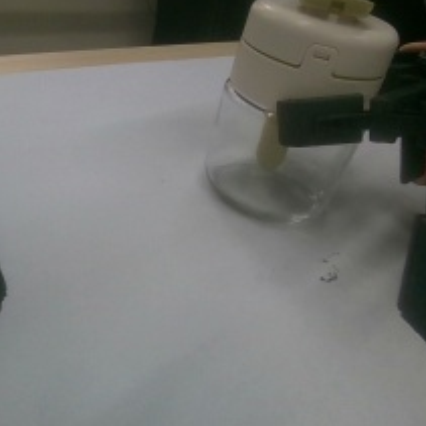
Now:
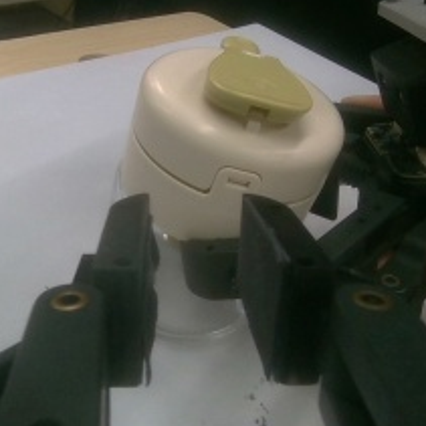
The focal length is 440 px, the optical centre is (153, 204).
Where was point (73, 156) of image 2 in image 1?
[175, 112]
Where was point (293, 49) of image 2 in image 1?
hidden
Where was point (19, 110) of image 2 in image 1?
[130, 82]
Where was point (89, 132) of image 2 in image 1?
[186, 100]
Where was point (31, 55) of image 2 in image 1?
[132, 58]
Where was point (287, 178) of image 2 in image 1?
[357, 55]
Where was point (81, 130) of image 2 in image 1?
[180, 98]
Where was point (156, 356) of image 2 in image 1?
[247, 227]
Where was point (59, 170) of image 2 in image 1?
[165, 119]
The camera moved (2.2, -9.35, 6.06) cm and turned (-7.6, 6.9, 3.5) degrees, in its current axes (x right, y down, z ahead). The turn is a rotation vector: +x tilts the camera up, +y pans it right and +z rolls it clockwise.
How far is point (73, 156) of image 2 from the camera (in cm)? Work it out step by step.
Same point in image 1: (175, 112)
Lens distortion: small
With the camera's turn undone = (175, 112) rotated by (7.6, -6.9, -3.5) degrees = (114, 49)
Parallax in y = 49 - 156 = -107 px
Pixels from centre = 49 - 204 = -155 px
Depth = (focal length × move down - pixels from centre × move ahead) / parallax = (440 × (-9.35) - (-155) × 6.06) / (-107) = (-4114 - (-939.3)) / (-107) = -3174.7 / (-107) = 29.7 cm
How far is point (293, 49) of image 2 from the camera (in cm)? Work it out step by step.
Same point in image 1: hidden, so can't triangulate
Estimated depth ≈ 53.0 cm
